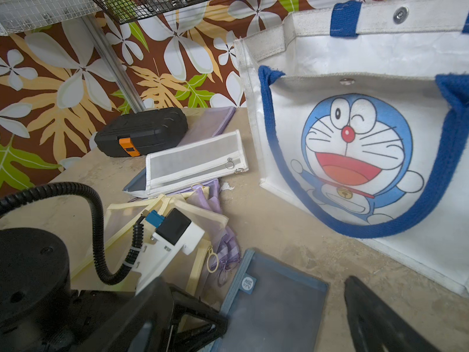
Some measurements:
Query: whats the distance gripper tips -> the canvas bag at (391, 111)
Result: 7.0 inches
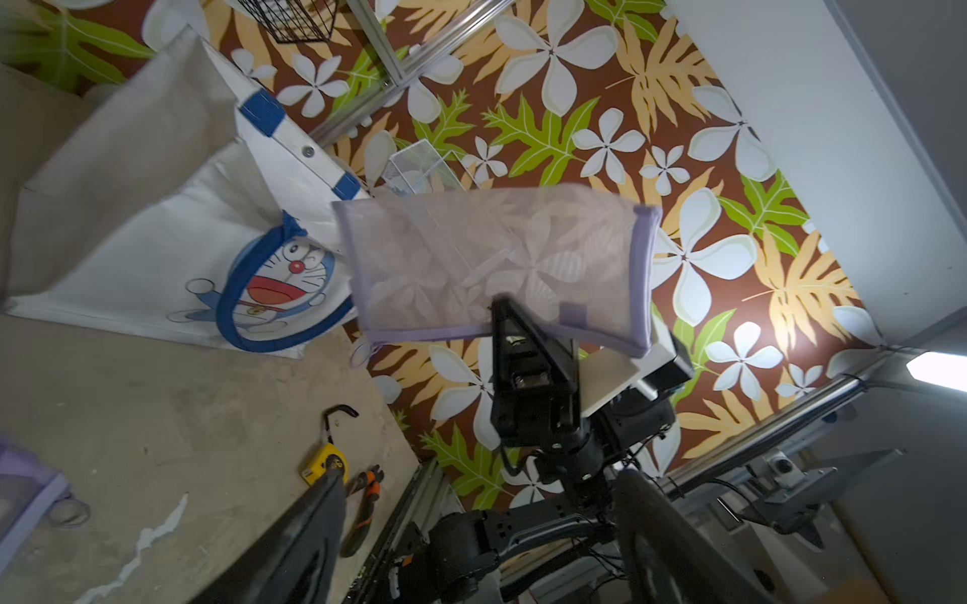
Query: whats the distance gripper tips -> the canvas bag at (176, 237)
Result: 14.1 inches
